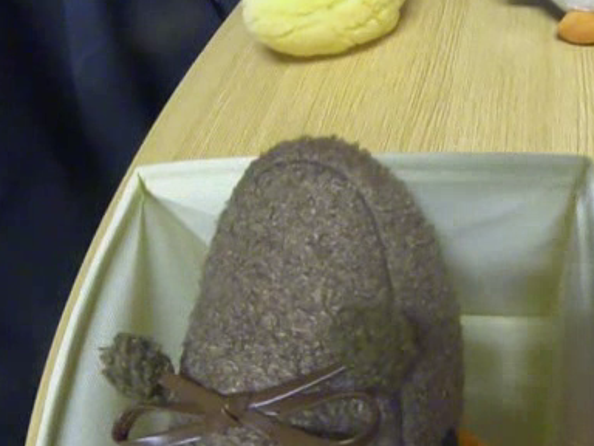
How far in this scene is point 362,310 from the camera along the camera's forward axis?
0.430 feet

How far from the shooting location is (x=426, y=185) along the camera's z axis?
0.576 ft

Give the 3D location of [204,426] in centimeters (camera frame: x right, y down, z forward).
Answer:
(-2.6, 5.9, 12.1)

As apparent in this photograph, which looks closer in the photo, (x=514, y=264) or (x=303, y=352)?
(x=303, y=352)

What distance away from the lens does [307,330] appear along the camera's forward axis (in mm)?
130

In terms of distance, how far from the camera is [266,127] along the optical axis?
467mm

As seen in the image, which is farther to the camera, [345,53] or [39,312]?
[39,312]

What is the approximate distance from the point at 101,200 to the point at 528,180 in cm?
89.4

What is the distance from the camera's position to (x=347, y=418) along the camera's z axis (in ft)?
0.380

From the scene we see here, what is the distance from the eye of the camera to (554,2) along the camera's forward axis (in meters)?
0.391

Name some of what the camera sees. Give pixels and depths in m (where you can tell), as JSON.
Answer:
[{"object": "open white storage box", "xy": [566, 307]}, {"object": "fuzzy brown bow-trimmed shoe", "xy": [311, 338], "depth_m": 0.128}]

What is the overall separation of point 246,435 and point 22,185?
780mm

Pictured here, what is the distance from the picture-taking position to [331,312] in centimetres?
13.1

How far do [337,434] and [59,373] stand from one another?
0.138m

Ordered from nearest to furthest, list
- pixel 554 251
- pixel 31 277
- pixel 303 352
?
pixel 303 352, pixel 554 251, pixel 31 277

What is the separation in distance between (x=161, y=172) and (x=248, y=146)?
244 millimetres

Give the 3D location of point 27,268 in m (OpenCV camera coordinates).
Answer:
(-0.454, 0.080, 0.754)

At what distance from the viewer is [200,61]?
0.579 metres
